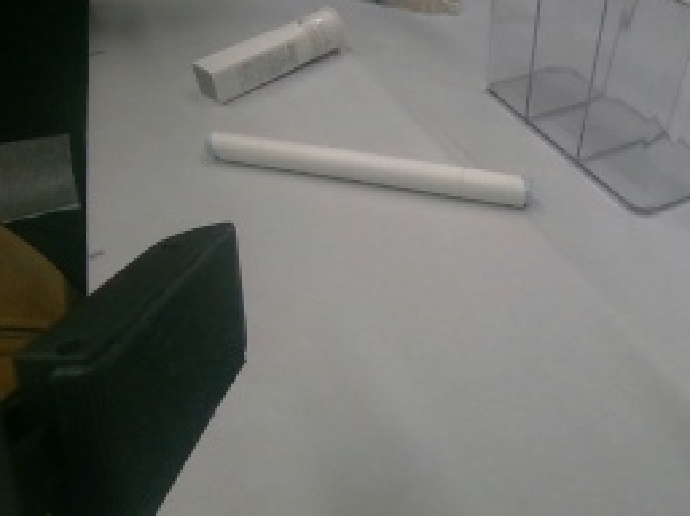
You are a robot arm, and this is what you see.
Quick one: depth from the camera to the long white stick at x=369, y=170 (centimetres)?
25.0 cm
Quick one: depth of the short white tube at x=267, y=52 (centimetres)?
31.7 cm
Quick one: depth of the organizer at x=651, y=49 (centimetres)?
20.6 cm
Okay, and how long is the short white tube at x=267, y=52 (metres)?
0.092 m
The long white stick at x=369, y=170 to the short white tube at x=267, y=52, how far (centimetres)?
11.5 cm
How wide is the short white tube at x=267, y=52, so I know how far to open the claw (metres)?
0.026 m
